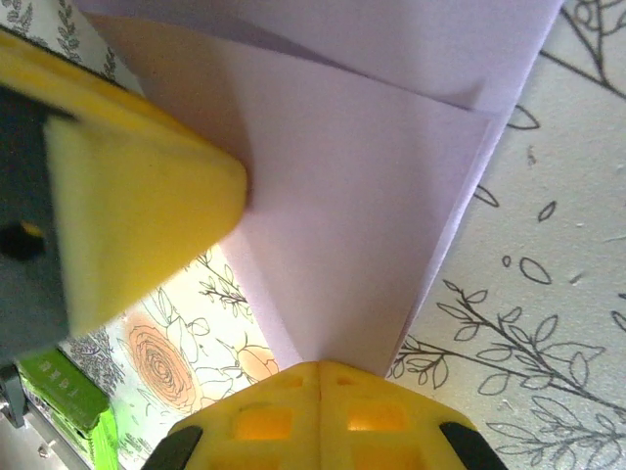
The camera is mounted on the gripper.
Judge whether pixel (425, 356) lies more than 0.03 meters away from the camera.
Answer: Yep
What's the as-the-crow-flies distance from pixel (286, 119) to pixel (598, 416)?
Answer: Roughly 0.074 meters
Depth of pixel (598, 416) from the viewer?
Answer: Roughly 0.061 meters
If I'm looking through this camera, how far away is pixel (422, 146)?
Answer: Roughly 0.062 meters
How far off is pixel (194, 304) from whoever took this picture?
Answer: Roughly 0.115 meters
Please tell me the depth of pixel (286, 119) as seen from the camera.
Answer: Roughly 0.074 meters
